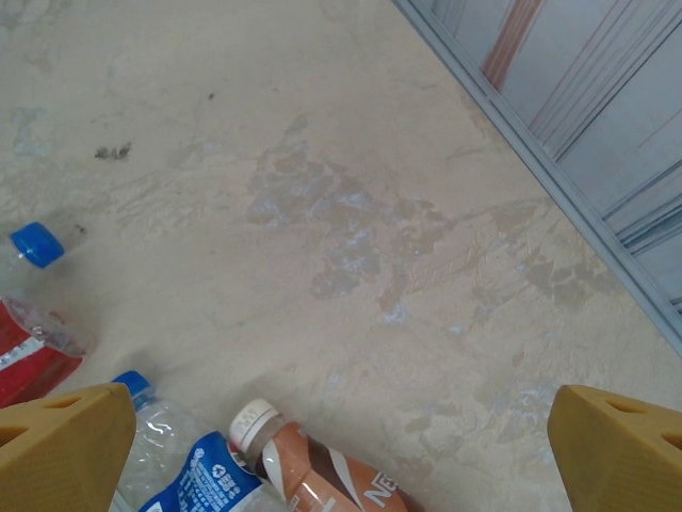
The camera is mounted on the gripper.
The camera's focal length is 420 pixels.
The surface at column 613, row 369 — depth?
30.7 centimeters
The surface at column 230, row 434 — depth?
26.0 centimeters
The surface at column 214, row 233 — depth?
33.8 centimeters
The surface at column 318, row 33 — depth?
42.2 centimeters
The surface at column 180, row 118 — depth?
37.9 centimeters
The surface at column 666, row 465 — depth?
6.1 centimeters
